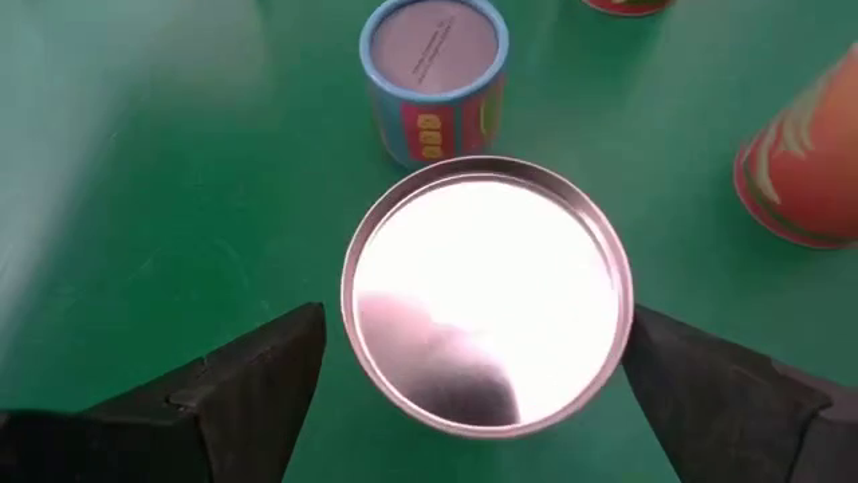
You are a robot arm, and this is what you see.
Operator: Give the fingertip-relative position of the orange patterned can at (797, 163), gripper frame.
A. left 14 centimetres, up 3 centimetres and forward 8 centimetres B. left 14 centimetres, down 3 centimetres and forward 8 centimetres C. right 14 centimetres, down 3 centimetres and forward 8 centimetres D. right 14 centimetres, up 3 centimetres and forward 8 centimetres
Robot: D
